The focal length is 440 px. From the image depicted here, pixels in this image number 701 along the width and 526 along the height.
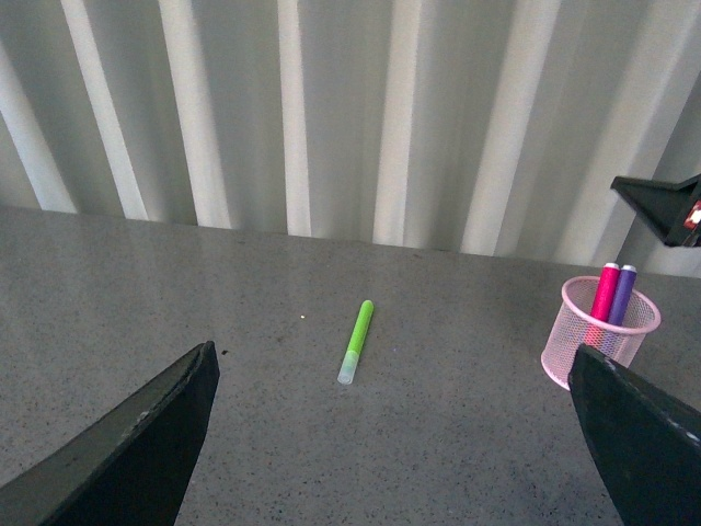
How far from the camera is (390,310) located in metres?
0.566

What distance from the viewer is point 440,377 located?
46.8 centimetres

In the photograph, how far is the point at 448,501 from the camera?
35.0cm

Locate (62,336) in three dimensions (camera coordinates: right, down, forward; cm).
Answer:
(-33.0, 7.8, 50.0)

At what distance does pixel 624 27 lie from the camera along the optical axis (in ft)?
1.730

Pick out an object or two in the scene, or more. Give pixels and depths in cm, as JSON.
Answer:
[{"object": "purple pen", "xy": [624, 292], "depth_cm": 40.5}, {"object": "cup", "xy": [597, 334], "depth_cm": 41.0}]

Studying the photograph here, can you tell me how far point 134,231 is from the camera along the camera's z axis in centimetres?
72.3

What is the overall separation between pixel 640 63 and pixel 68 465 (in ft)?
2.224

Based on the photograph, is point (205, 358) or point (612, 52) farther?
point (612, 52)

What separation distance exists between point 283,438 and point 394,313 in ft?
0.737

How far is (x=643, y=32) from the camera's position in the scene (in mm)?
520

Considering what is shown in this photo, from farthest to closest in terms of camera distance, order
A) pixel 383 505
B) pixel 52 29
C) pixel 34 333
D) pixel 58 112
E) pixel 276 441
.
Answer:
pixel 58 112 → pixel 52 29 → pixel 34 333 → pixel 276 441 → pixel 383 505

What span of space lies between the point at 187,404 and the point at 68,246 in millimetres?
720

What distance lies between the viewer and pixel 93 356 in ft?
1.557

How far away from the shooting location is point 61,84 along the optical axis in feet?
2.205

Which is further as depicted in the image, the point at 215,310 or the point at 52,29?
the point at 52,29

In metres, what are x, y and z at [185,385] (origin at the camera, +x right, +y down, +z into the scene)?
(-0.031, 0.022, 0.082)

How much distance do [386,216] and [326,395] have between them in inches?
13.33
